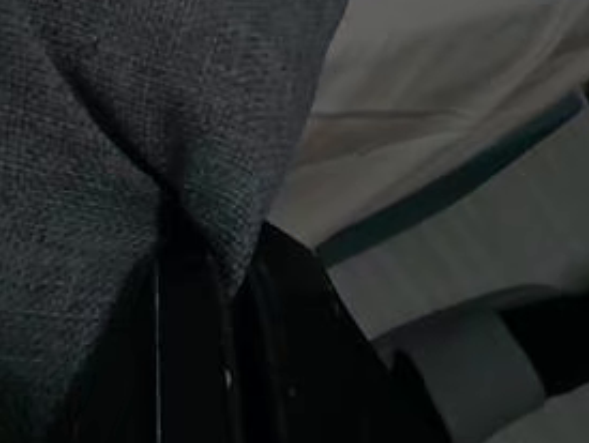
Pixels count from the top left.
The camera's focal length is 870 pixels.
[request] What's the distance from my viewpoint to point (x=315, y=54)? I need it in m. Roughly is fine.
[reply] 0.11
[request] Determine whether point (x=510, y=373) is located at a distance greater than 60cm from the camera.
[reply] Yep
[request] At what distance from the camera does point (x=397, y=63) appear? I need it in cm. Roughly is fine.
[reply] 51
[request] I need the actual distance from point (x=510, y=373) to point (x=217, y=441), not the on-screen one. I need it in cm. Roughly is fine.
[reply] 80
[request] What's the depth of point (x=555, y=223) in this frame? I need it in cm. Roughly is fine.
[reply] 110
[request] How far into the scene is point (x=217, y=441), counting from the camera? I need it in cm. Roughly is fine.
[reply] 7
